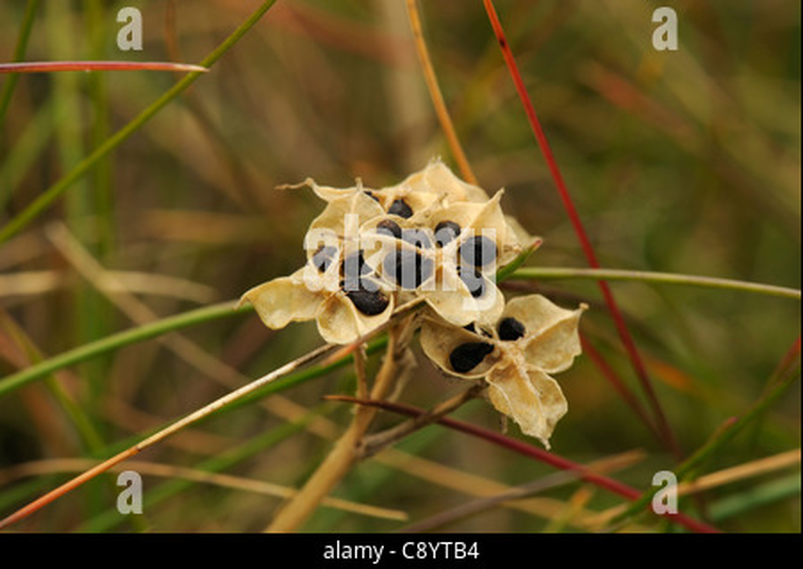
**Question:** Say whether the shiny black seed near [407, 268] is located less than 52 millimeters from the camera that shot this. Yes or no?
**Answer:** no

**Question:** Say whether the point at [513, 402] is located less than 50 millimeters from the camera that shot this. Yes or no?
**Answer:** no

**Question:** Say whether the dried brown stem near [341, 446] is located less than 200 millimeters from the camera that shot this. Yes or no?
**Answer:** yes

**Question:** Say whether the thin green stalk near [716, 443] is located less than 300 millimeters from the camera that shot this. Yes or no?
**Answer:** yes

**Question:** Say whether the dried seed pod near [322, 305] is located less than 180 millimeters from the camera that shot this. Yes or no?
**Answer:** yes

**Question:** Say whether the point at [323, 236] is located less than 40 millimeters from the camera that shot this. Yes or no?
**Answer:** no

